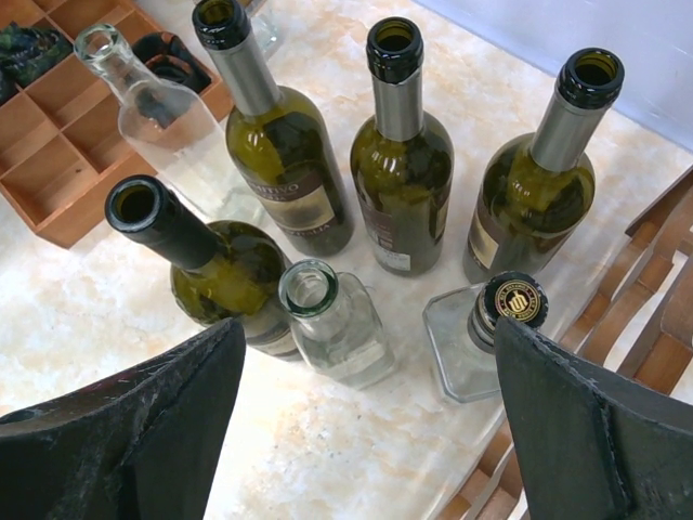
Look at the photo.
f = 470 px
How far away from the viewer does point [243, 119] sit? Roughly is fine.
about 320 millimetres
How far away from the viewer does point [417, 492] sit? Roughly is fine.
about 421 millimetres
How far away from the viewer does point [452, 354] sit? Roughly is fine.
about 260 millimetres
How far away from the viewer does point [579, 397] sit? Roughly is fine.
about 85 millimetres
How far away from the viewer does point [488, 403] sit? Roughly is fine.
about 436 millimetres
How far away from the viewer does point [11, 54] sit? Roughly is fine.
about 579 millimetres
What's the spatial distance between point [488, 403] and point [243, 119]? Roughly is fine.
about 330 millimetres
